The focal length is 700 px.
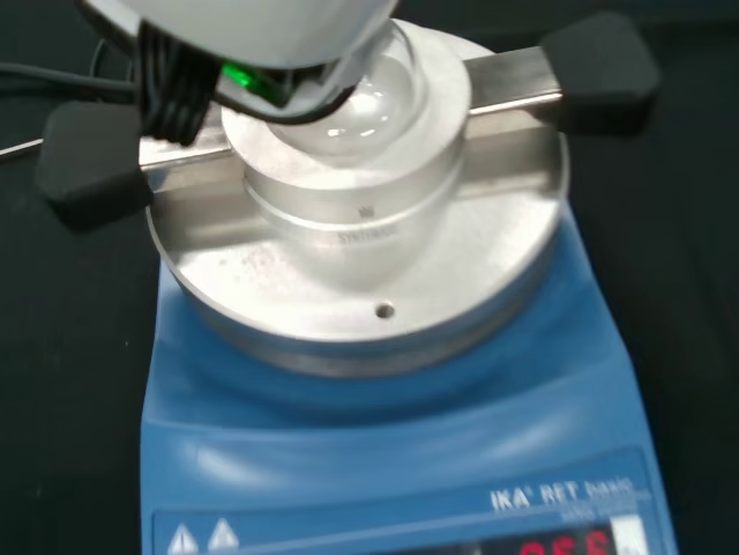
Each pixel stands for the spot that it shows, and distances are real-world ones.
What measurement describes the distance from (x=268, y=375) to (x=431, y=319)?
6.6 centimetres

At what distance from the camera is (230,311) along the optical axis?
0.759 ft

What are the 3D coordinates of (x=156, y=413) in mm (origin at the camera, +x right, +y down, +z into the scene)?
(-75, 47, 247)

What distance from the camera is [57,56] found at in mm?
425

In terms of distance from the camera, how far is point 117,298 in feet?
1.064

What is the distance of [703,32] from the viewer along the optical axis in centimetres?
40.4

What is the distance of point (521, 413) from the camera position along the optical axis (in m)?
0.237

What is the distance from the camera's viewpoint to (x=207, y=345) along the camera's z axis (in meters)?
0.258

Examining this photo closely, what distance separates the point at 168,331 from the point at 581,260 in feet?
0.515

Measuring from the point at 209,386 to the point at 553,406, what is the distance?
12.0 centimetres

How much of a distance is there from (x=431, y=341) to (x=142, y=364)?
140 mm

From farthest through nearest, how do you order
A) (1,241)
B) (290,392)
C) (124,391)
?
(1,241)
(124,391)
(290,392)

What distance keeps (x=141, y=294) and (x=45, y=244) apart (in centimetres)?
6.0

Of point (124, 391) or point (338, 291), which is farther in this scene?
point (124, 391)

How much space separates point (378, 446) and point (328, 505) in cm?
2.5

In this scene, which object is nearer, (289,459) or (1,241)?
(289,459)

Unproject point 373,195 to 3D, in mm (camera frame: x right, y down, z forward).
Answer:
(0, -25, 208)

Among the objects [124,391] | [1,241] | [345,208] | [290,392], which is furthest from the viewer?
[1,241]

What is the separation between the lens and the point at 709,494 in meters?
0.261

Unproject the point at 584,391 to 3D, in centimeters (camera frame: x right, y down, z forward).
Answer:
(7.2, 3.8, 23.9)

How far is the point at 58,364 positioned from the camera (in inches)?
12.08

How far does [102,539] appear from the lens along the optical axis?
265 millimetres

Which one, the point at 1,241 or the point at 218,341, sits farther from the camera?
the point at 1,241
